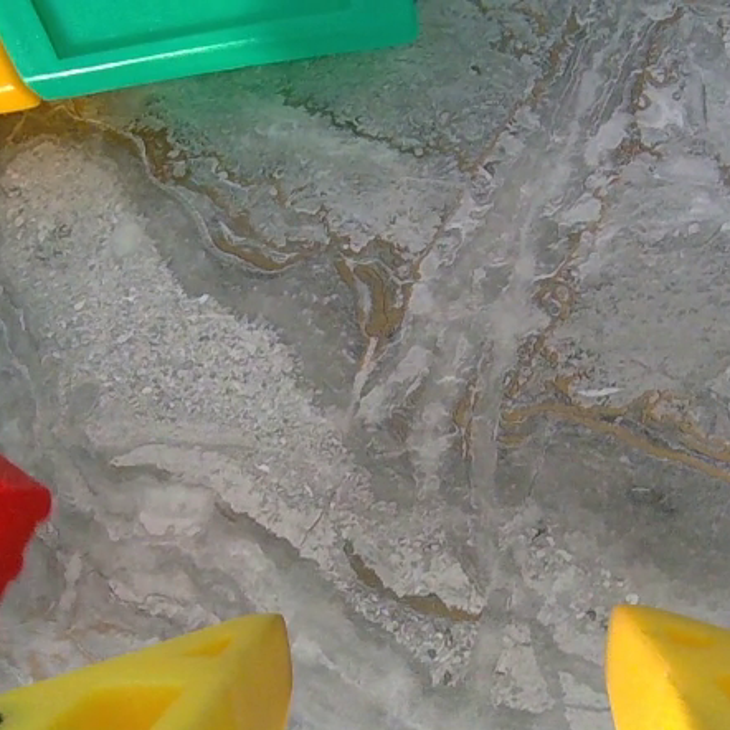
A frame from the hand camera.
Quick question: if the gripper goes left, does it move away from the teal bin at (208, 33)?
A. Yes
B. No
B.
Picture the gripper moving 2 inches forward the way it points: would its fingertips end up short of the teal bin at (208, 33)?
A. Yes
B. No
A.
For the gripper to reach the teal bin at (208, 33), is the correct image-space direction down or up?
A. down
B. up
B.
